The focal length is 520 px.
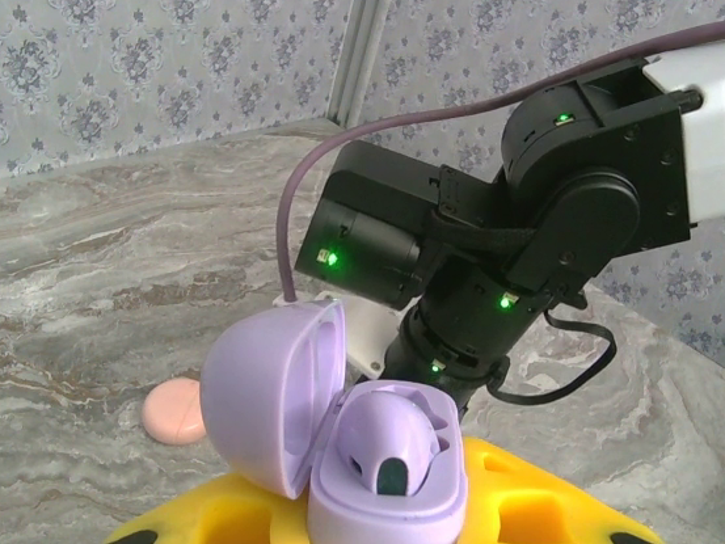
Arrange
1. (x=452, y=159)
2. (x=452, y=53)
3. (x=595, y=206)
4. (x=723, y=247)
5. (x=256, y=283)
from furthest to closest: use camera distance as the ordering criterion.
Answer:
1. (x=452, y=159)
2. (x=452, y=53)
3. (x=723, y=247)
4. (x=256, y=283)
5. (x=595, y=206)

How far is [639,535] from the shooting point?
0.059m

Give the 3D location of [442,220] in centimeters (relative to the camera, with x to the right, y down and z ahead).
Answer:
(3.5, -2.2, 22.6)

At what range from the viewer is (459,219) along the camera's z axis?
0.225 metres

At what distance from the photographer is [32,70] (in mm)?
508

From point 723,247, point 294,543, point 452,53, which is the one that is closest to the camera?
point 294,543

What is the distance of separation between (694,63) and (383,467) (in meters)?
0.215

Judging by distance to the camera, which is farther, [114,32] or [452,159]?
[452,159]

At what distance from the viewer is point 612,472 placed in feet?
1.406

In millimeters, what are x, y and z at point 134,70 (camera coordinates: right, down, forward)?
(-257, -228, 587)

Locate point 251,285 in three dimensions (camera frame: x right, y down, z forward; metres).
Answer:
(-0.106, 0.013, 0.493)

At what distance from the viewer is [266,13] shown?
68.8cm

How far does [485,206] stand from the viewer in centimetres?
24.5

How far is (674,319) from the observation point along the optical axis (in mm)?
686

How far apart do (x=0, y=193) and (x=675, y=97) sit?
55.8 centimetres

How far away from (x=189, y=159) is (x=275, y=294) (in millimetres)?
254

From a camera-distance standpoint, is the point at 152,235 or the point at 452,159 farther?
the point at 452,159

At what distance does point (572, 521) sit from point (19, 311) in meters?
0.445

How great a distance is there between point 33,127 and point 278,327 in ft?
1.950

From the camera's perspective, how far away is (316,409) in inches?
2.93

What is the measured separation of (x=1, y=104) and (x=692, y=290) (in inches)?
32.27

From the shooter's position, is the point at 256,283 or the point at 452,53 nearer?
the point at 256,283

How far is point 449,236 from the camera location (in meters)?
0.228
